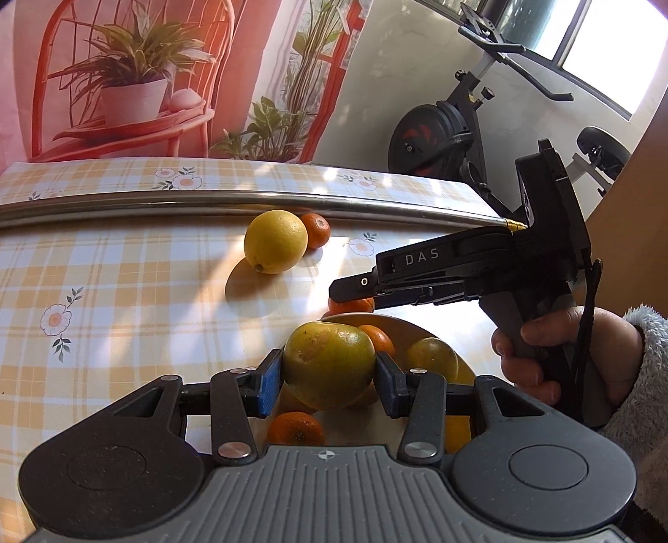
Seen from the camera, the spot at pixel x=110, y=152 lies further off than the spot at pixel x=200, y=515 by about 42.2 centimeters.
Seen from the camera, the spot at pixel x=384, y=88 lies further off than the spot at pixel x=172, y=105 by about 80.9 centimeters.
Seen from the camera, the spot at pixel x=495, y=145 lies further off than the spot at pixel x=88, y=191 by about 93.7 centimeters.
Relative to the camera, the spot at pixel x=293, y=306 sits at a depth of 27.0 centimeters.
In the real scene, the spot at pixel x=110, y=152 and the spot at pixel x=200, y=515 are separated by 64.2 centimeters, point to point.
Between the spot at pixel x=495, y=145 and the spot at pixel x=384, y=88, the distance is 57.8 centimeters.
